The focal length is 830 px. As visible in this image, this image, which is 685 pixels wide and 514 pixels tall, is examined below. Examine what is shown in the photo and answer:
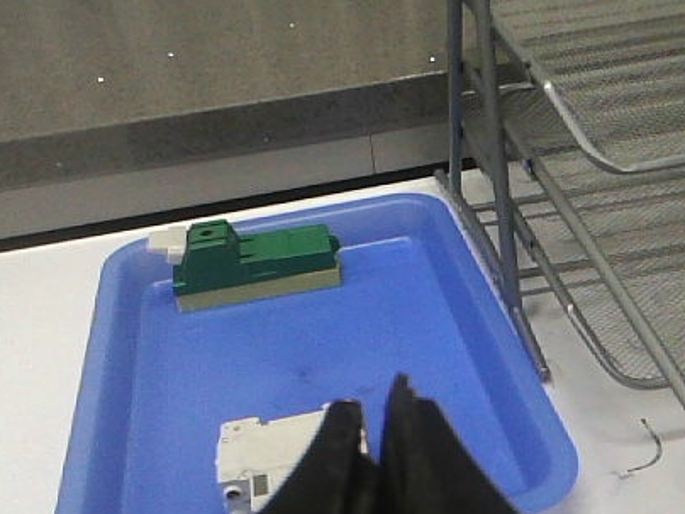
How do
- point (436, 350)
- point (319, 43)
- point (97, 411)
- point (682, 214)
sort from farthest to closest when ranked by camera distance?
1. point (319, 43)
2. point (682, 214)
3. point (436, 350)
4. point (97, 411)

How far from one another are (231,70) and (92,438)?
1.264 ft

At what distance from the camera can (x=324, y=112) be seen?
0.686 meters

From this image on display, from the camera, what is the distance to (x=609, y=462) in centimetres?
43.4

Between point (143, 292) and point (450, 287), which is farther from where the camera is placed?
point (143, 292)

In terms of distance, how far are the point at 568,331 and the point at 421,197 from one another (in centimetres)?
16.9

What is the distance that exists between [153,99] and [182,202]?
0.289 feet

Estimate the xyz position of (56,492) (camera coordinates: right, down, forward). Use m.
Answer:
(-0.157, 0.130, 0.469)

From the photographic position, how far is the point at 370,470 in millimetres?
114

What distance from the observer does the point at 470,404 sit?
0.478 m

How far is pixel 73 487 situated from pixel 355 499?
14.67 inches

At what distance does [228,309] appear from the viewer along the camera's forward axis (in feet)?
1.944

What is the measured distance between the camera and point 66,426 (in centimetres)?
51.4

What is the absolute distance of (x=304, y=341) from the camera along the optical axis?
1.805 ft

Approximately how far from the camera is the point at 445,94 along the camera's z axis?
2.264 feet

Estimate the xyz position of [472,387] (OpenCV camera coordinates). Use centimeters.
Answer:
(7.7, 7.8, 49.0)

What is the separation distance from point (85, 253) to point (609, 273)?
1.471ft

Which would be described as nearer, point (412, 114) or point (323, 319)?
point (323, 319)

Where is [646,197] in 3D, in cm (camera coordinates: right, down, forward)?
(23.7, -4.6, 64.0)

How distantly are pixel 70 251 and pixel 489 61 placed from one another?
39.2 cm

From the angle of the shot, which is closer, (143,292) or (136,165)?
(143,292)

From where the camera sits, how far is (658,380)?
1.390ft

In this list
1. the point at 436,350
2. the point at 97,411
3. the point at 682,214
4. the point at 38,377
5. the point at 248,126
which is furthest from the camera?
the point at 248,126
